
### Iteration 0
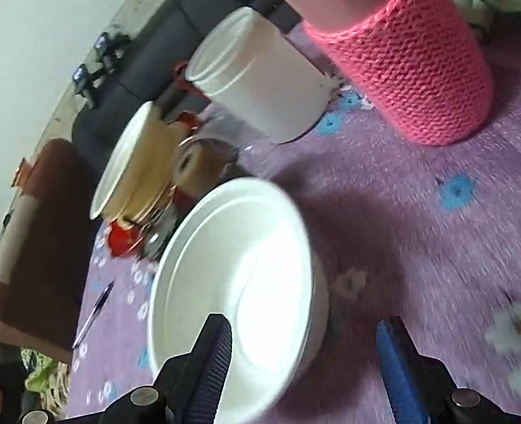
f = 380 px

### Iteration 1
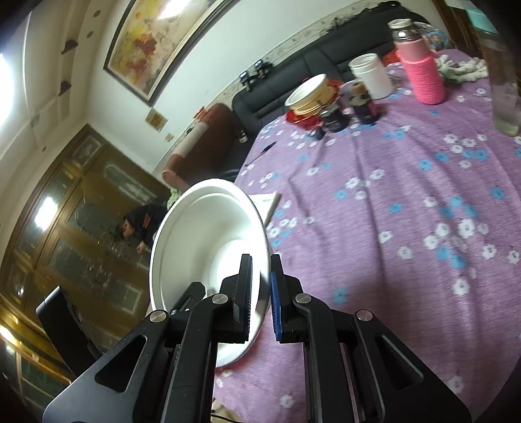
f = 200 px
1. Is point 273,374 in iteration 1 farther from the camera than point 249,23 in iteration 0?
no
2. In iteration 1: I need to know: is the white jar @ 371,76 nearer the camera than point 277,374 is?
no
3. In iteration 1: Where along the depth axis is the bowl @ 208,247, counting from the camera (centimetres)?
18.6
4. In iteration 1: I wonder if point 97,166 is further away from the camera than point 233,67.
yes
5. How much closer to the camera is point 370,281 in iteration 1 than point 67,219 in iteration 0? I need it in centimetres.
130.1
